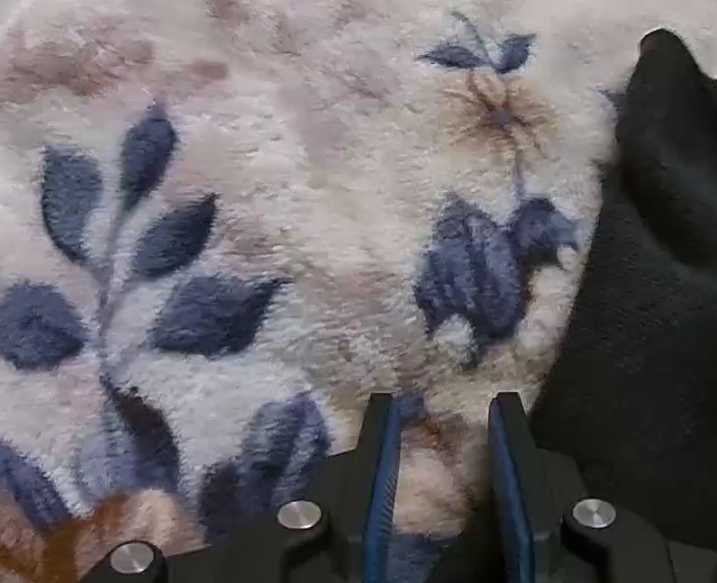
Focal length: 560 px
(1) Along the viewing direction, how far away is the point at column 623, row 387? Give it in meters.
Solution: Estimated at 0.129 m.
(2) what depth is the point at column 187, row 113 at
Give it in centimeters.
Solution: It's about 12.7 cm away.
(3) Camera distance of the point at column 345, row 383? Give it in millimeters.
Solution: The point at column 345, row 383 sits about 124 mm away.
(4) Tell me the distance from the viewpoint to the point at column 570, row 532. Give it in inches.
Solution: Depth: 2.9 in.
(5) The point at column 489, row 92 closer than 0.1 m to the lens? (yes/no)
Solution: No.
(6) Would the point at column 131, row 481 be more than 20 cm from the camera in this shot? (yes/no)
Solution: No.
